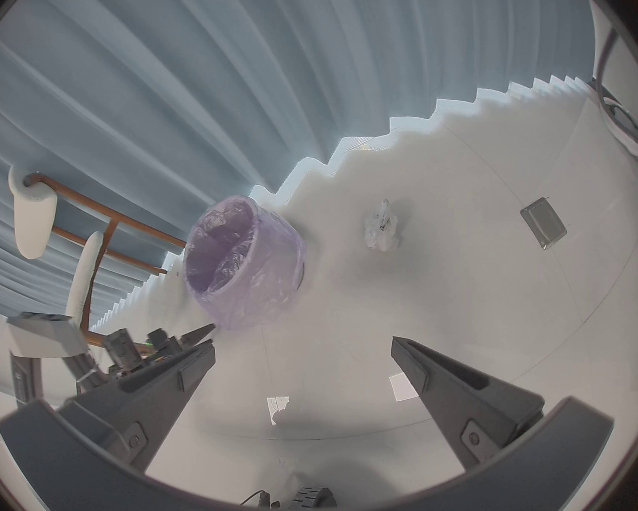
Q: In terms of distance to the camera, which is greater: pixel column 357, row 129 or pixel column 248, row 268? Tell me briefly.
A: Pixel column 357, row 129.
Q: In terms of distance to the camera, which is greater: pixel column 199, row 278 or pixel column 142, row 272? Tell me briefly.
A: Pixel column 142, row 272.
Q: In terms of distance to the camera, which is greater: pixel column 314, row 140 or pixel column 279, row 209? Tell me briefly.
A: Pixel column 279, row 209.
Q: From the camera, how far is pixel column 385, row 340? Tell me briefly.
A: Close to 40 cm.
